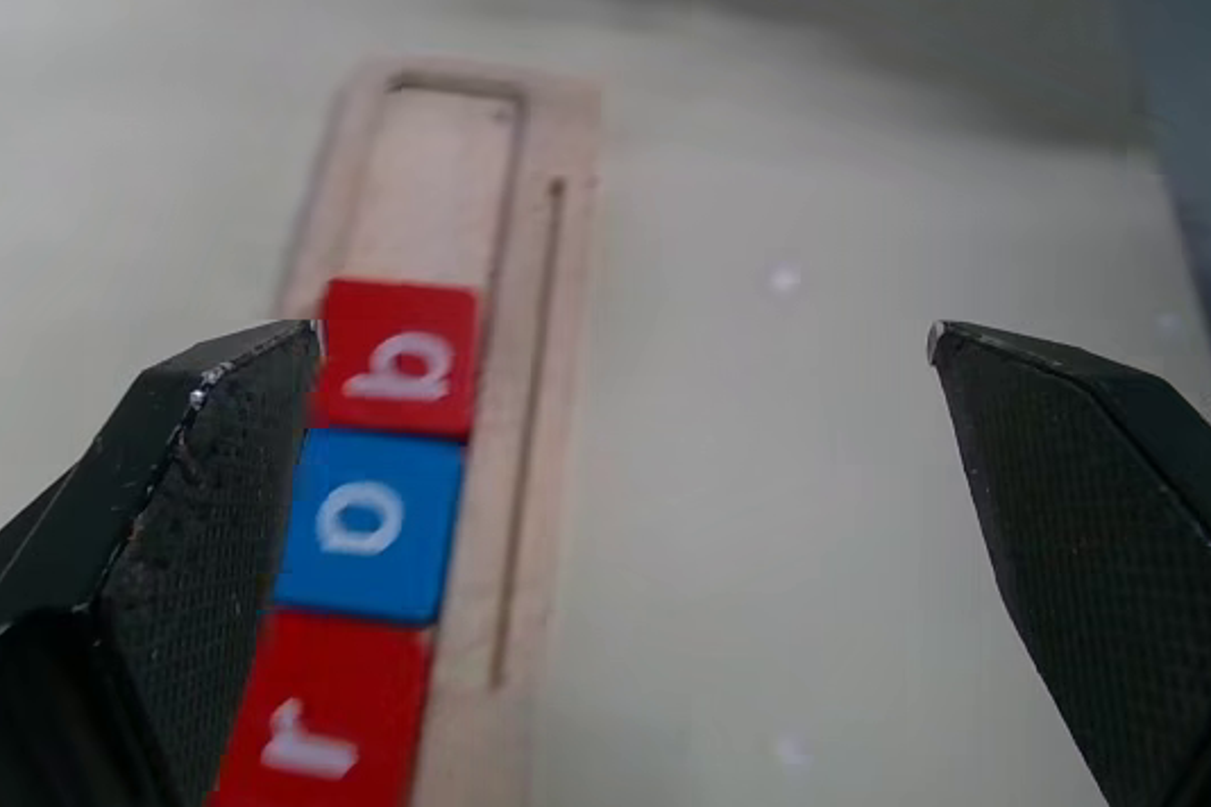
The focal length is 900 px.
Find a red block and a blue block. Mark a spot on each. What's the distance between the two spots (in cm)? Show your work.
Red block: at (397, 372), depth: about 16.9 cm
Blue block: at (373, 511), depth: about 15.4 cm
Offset across the image: about 2.3 cm
Depth offset = 16.9 - 15.4 = 1.5 cm
Total distance = sqrt(offset across the image^2 + depth offset^2) = sqrt(2.3^2 + 1.5^2) = 2.7 cm
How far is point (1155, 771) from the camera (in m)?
0.07
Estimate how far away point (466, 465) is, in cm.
16.4
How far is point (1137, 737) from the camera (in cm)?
6.7
